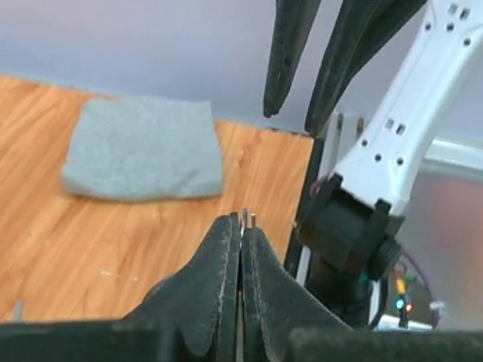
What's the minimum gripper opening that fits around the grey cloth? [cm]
18.8 cm.
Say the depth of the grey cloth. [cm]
68.9 cm.
